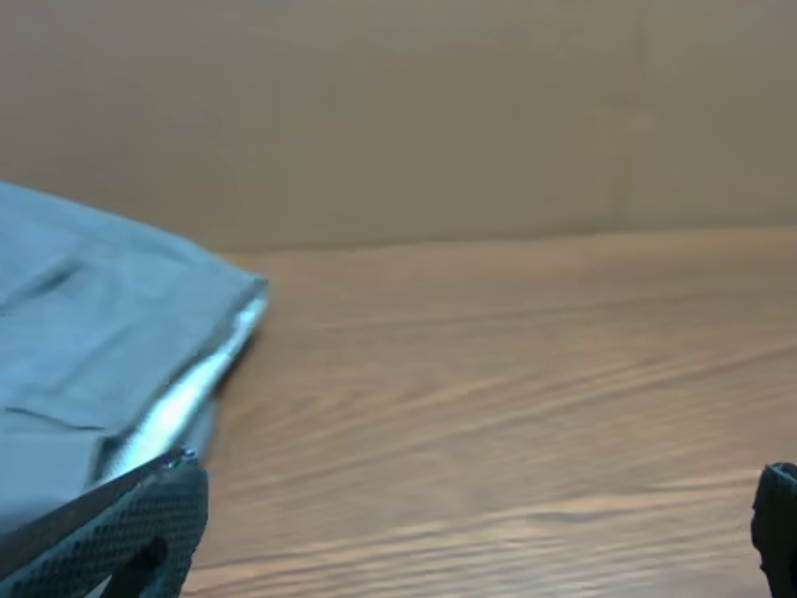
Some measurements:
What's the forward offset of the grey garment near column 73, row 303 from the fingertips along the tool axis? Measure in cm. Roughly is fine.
Something like 23 cm.
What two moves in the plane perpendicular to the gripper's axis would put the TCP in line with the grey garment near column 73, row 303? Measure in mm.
Move 243 mm to the left and 90 mm down.
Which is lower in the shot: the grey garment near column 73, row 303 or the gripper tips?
The gripper tips are lower in the shot.
